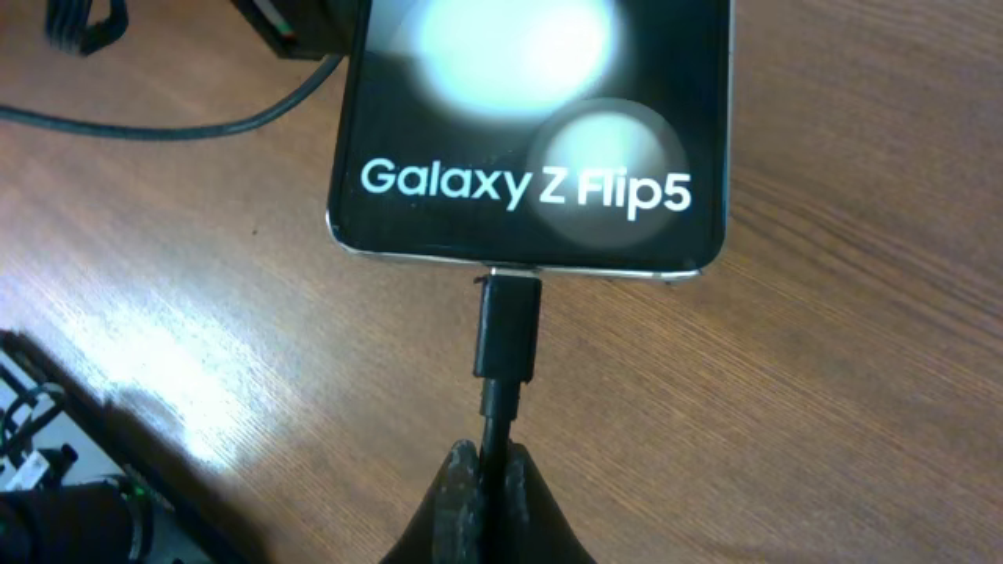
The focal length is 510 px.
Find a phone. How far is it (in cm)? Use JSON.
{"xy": [535, 130], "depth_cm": 8.6}
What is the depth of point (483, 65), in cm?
8.8
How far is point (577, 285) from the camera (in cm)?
31.5
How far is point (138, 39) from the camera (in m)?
0.454
